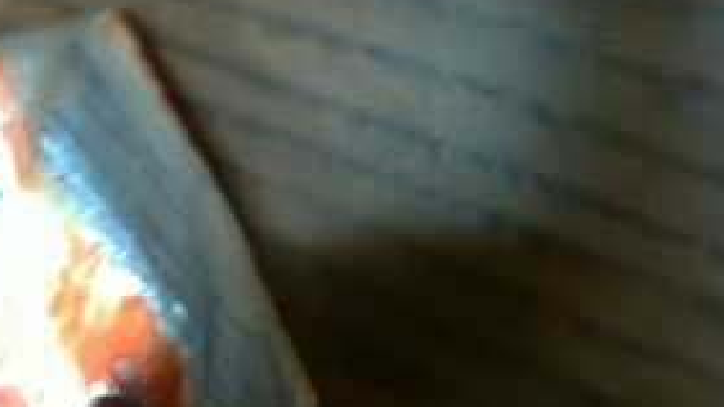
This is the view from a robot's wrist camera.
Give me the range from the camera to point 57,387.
87 mm.
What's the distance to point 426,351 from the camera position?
103 mm.
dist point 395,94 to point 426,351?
31 mm.
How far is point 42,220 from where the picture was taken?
83 mm.
